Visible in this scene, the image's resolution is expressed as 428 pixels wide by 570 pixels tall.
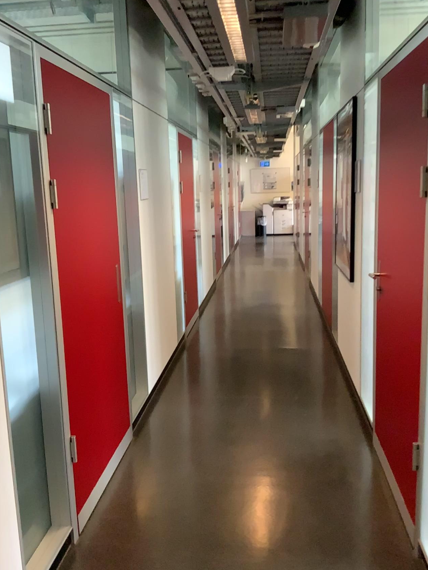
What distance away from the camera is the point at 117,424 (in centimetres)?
313

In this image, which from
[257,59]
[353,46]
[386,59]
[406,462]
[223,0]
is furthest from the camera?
[353,46]

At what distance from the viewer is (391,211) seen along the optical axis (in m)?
2.63

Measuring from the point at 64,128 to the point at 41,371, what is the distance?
1074mm

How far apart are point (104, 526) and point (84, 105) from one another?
2033 mm

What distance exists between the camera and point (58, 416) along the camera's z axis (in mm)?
2339

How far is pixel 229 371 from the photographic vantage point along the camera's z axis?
465 centimetres

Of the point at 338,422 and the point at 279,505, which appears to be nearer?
the point at 279,505

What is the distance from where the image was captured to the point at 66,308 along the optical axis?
2.42 m

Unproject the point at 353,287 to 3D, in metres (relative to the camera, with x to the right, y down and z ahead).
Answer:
(1.02, 0.02, 3.93)

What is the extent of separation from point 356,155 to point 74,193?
6.64ft

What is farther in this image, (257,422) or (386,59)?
(257,422)

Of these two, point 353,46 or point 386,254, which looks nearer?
point 386,254

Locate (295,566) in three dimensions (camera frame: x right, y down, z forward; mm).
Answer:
(337, 1172, 2277)

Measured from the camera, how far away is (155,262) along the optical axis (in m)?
4.20

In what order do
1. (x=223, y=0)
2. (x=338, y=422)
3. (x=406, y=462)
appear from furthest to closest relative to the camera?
1. (x=338, y=422)
2. (x=406, y=462)
3. (x=223, y=0)

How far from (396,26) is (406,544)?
120 inches

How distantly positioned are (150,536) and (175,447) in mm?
848

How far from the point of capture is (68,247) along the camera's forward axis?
2.47 m

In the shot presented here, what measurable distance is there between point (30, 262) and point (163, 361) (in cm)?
249

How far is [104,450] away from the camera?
2950mm

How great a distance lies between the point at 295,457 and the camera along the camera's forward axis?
315cm

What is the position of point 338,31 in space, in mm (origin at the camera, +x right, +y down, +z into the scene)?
(939, -1917, 4030)
